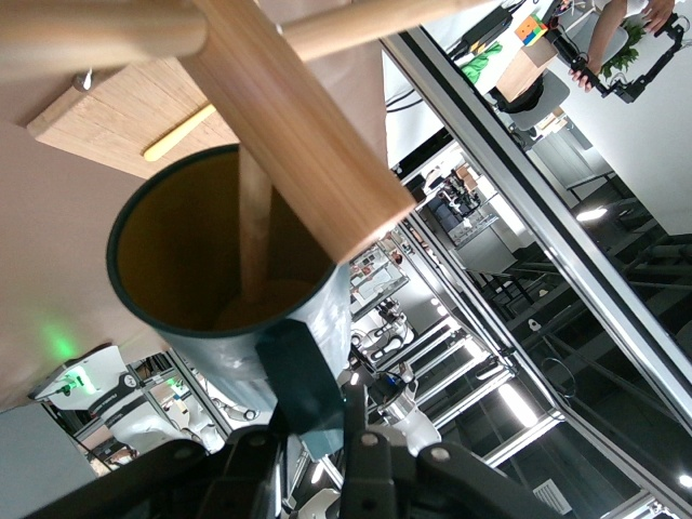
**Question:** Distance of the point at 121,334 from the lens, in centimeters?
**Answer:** about 113.9 centimeters

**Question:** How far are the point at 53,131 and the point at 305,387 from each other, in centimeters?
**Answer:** about 39.7 centimeters

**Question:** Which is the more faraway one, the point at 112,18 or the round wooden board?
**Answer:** round wooden board not visible

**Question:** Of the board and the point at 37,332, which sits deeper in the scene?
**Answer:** the point at 37,332

